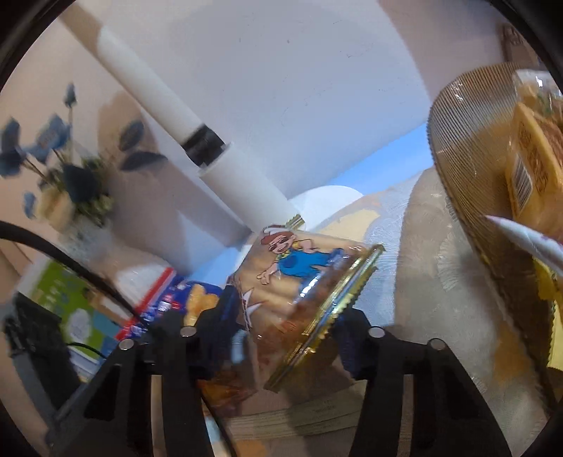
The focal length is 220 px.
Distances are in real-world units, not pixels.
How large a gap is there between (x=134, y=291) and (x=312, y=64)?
356 mm

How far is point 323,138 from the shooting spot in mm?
227

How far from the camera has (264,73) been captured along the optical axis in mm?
181

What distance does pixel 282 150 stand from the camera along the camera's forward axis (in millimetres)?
236

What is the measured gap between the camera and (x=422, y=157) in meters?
0.175

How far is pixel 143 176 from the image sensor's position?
0.241 meters

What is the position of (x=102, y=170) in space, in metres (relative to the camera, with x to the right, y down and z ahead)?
(-0.227, -0.081, 0.202)

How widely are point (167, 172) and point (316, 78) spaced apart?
20.9 centimetres

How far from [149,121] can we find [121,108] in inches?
1.94

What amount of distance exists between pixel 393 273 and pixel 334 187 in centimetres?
12.5

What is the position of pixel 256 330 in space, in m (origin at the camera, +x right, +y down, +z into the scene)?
(-0.011, 0.049, 0.102)

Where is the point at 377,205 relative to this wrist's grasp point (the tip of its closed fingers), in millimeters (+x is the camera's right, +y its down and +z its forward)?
(70, -56, 15)

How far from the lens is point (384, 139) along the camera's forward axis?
0.225 m

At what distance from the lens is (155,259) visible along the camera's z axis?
0.935 ft

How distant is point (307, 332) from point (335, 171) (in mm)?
212

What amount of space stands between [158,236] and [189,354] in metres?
0.282

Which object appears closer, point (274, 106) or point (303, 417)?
point (303, 417)

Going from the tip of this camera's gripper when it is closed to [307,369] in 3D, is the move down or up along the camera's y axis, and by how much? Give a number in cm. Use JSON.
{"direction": "down", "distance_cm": 4.5}

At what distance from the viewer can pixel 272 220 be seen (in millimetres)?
202

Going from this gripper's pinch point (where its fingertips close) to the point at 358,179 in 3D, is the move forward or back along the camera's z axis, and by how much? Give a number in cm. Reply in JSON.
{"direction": "forward", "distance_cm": 9.2}

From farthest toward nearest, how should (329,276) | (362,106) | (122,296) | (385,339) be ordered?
1. (122,296)
2. (362,106)
3. (329,276)
4. (385,339)

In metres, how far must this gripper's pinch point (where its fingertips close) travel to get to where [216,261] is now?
0.210

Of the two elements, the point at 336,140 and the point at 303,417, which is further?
the point at 336,140

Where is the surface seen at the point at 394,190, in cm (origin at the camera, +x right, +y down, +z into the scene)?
(8.8, -3.3, 14.5)

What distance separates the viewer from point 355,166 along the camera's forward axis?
24.3cm

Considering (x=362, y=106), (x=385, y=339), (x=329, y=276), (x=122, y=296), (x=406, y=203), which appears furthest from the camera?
(x=122, y=296)

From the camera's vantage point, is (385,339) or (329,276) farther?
(329,276)
